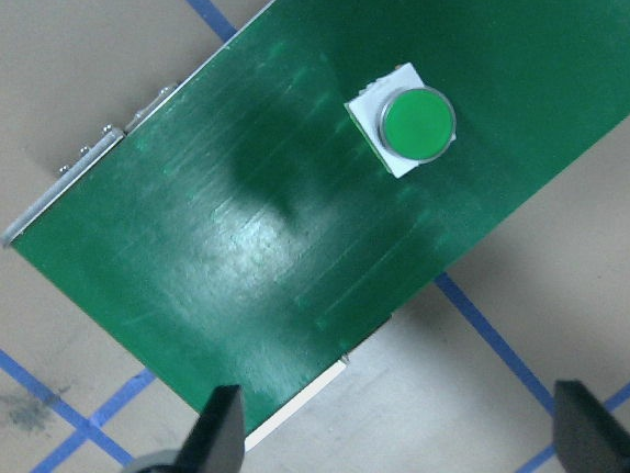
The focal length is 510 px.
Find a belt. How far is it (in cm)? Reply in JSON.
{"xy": [276, 222], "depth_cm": 24.1}
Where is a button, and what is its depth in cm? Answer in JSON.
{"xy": [408, 127], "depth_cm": 21.8}
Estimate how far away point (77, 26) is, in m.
0.280
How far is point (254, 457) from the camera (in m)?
0.348
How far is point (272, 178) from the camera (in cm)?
23.7
